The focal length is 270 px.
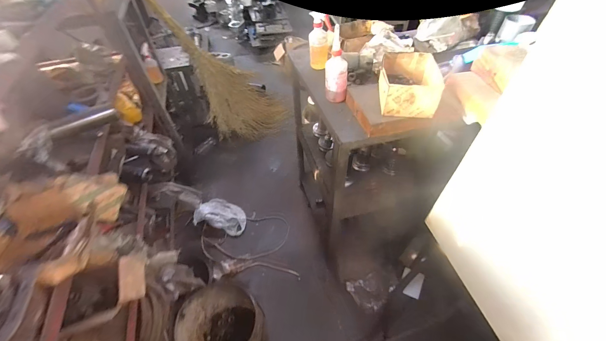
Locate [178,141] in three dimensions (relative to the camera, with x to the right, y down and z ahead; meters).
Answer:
(-0.783, -0.180, 1.684)

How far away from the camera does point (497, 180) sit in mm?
613

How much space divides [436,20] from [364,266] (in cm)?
114.0

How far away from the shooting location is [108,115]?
2.817ft

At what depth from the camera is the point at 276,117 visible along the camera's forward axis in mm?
2177

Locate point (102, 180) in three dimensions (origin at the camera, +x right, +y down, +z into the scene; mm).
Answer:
(-521, 26, 693)

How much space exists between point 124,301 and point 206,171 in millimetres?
1216

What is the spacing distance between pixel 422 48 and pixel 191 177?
1.581 metres

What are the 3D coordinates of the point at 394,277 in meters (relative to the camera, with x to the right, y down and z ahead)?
(0.431, 0.506, 1.258)

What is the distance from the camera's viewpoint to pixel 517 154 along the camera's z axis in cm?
54.2

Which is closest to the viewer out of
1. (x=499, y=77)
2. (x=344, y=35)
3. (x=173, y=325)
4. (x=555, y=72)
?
(x=555, y=72)

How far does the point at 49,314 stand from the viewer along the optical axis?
1.672 feet

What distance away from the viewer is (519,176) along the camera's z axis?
0.553m

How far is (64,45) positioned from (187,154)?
2.942ft

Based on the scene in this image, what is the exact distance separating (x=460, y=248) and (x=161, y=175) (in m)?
1.331

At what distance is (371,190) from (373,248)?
406 millimetres

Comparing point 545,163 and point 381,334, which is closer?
point 545,163

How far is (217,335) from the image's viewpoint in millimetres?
1193

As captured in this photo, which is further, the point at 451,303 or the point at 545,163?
the point at 451,303

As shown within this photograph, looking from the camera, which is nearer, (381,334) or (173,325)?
(173,325)

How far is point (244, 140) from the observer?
2010 mm

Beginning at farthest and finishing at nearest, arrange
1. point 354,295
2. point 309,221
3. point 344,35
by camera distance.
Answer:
point 309,221, point 354,295, point 344,35

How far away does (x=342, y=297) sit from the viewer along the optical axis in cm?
131.9
